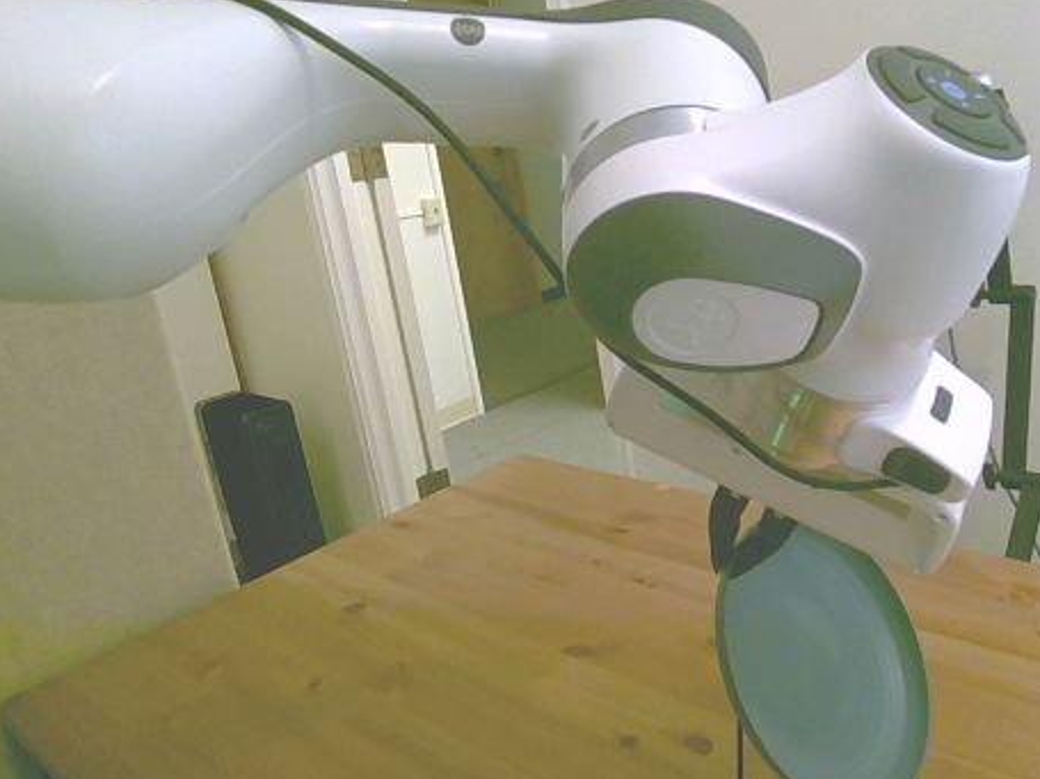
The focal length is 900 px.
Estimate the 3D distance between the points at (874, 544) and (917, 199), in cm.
22.5
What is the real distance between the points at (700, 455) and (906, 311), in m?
0.174
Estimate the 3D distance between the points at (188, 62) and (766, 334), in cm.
22.3
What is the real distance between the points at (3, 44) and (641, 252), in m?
0.207
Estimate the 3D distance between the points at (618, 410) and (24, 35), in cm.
30.6
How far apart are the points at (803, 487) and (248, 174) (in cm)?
30.0
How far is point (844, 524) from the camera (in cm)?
47.6
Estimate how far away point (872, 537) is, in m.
0.474
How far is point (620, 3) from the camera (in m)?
0.396
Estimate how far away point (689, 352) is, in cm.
34.3
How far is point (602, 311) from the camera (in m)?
0.335
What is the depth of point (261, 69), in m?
0.334
